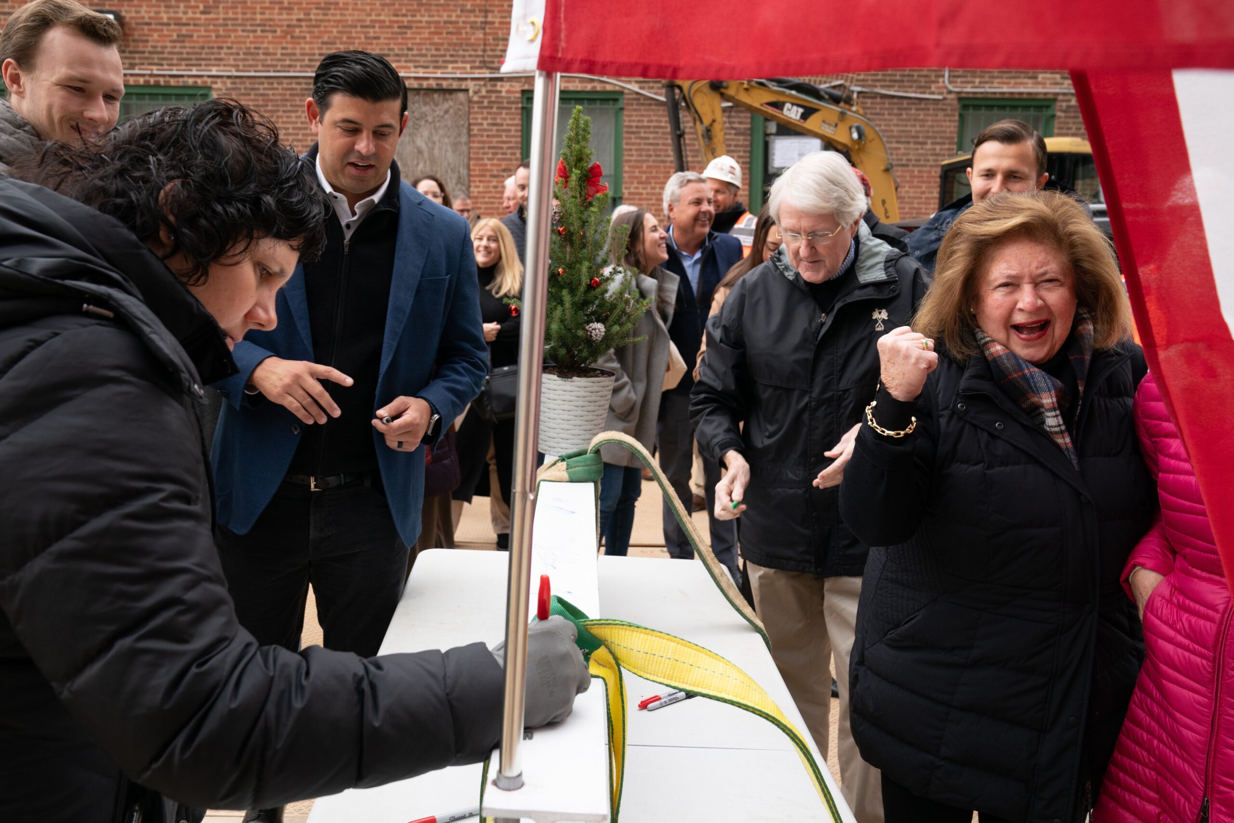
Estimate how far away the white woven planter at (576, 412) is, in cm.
345.5
